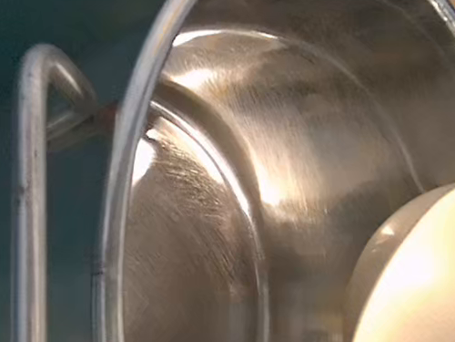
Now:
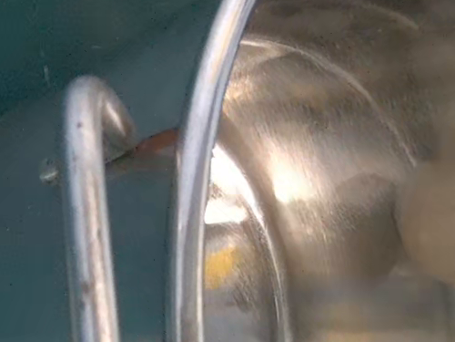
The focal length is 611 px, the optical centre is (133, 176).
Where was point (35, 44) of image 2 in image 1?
[69, 37]
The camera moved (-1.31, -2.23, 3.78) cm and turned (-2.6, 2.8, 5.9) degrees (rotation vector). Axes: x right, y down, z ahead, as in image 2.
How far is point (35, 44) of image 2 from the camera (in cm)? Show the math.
Same point in image 1: (69, 37)
Lens distortion: small, but non-square pixels can throw off triangulation
Estimated depth ≈ 29.4 cm
